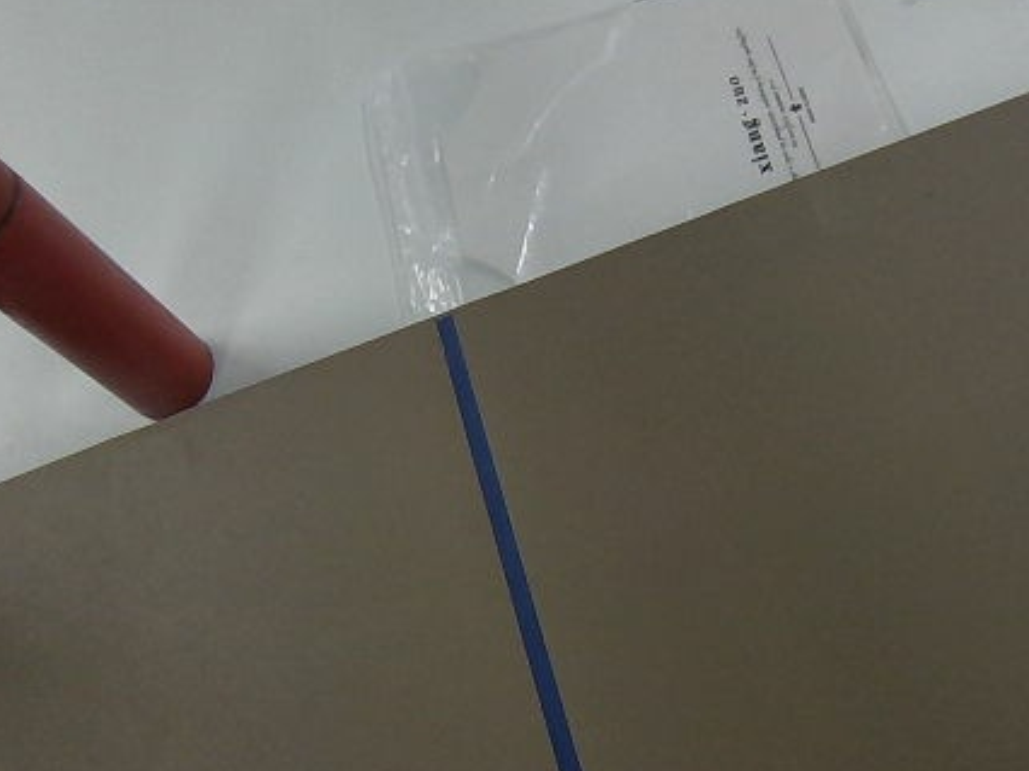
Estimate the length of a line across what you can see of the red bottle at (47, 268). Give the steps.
Real size ≈ 6.0 cm
Opposite edges: (12, 319), (76, 228)
Size in pixels = √((76 - 12)² + (319 - 228)²) = 111 px
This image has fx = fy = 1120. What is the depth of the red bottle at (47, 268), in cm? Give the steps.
Depth = focal length · real size / size in pixels = 1120 · 6.0 / 111 = 60.5 cm
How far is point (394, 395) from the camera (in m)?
0.59
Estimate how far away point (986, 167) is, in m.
0.57
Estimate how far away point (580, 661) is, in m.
0.52
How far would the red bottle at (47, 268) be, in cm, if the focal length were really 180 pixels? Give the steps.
Depth = focal length · real size / size in pixels = 180 · 6.0 / 111 = 9.7 cm
